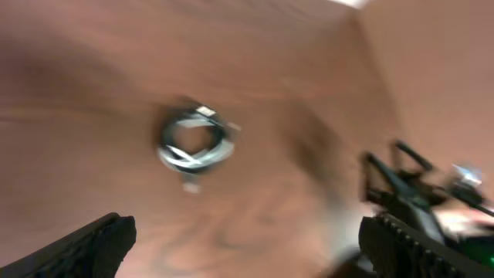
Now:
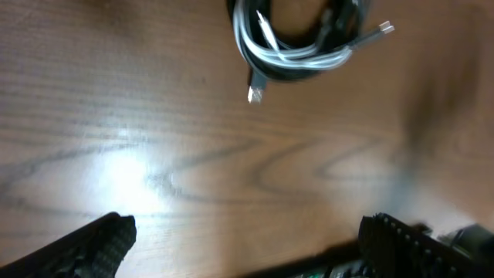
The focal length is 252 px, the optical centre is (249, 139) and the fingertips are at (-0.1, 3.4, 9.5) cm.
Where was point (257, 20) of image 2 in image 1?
[170, 149]
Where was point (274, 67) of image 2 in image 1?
[196, 168]
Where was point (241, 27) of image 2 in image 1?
[164, 156]
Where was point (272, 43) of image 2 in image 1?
[185, 156]
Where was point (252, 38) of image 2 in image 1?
[174, 158]
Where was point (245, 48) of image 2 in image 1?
[170, 164]
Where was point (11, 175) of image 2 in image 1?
out of view
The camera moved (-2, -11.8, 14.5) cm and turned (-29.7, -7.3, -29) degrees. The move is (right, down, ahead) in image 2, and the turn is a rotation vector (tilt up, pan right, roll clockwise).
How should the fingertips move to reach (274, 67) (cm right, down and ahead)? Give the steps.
Same point in image 1: (196, 168)
Lens distortion: small
Without the rotation = (196, 168) rotated by (29.7, 7.3, 29) degrees = (252, 13)
Disparity in y = 13 - 67 = -54 px
Pixels from centre = 13 - 139 = -126 px
Depth = (focal length × move down - pixels from centre × move ahead) / disparity = (252 × (-11.8) - (-126) × 14.5) / (-54) = (-2973.6 - (-1827)) / (-54) = -1146.6 / (-54) = 21.2 cm
Right of the camera = (x - centre x) × depth / focal length = (274 - 249) × 21.2 / 252 = 2.1 cm
Down from the camera = (y - centre y) × depth / focal length = (67 - 139) × 21.2 / 252 = -6.1 cm
From the fingertips = (right, down, depth) - fingertips = (2.1, -6.1, 21.2) - (-0.1, 3.4, 9.5) = (2.2, -9.5, 11.7) cm
Would closing now pinch that exact spot? no
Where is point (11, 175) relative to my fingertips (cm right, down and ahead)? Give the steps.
Same point in image 1: out of view, so can't triangulate
Depth ≈ 17.4 cm
Right of the camera ≈ -16.7 cm
Down from the camera ≈ 2.5 cm
From the fingertips = (right, down, depth) - fingertips = (-16.7, 2.5, 17.4) - (-0.1, 3.4, 9.5) = (-16.6, -0.9, 7.9) cm
Would closing now pinch that exact spot? no
